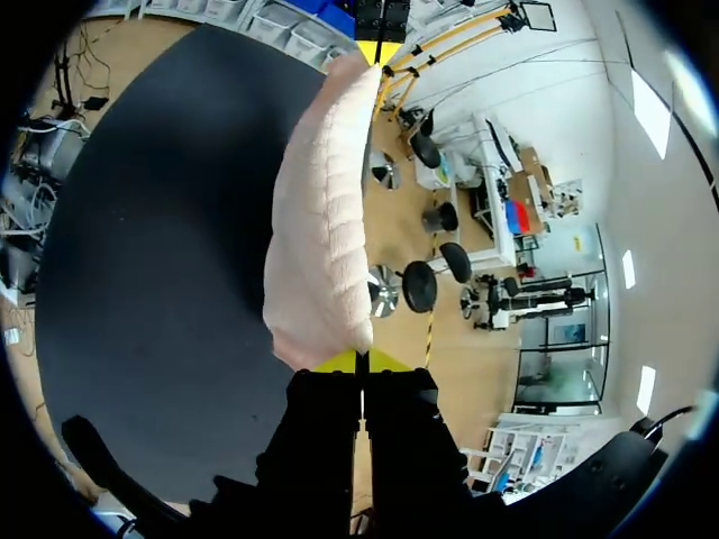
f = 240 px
Of the pair the surface at [507, 373] and the surface at [409, 166], the one farther out is the surface at [507, 373].
Taking depth into account, the surface at [409, 166] and the surface at [545, 129] are 5 feet apart.
In this image, the depth of the surface at [504, 197] is roughly 5 feet.
From where the picture was taken, the surface at [454, 322] is about 7 feet away.
